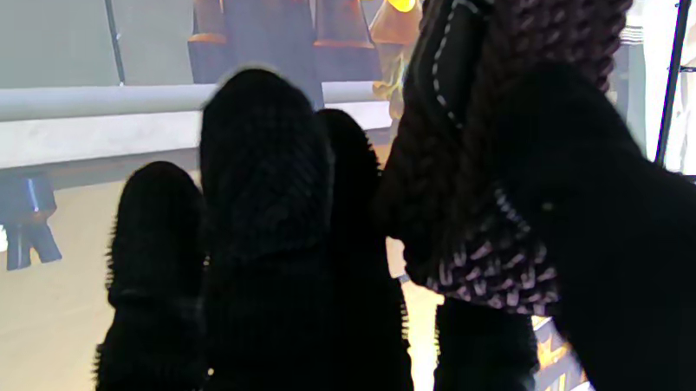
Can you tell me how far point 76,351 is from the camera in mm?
306

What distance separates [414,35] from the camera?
0.53m

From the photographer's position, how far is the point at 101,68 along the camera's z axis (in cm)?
31.5

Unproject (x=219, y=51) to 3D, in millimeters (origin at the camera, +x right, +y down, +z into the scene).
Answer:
(-98, -109, 372)

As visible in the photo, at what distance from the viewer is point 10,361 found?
28.2 cm

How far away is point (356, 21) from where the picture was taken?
1.539 ft

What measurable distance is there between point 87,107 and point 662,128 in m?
1.05

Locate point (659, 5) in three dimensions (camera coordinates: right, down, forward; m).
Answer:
(0.609, -0.370, 0.954)

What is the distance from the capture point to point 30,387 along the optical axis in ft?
0.95

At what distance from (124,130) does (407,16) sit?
1.064 feet

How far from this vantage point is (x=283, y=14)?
1.345ft

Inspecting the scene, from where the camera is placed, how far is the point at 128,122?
1.070ft

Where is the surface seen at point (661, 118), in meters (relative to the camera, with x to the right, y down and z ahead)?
(0.635, -0.154, 0.970)

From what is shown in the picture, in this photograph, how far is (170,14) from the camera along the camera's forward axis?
13.60 inches
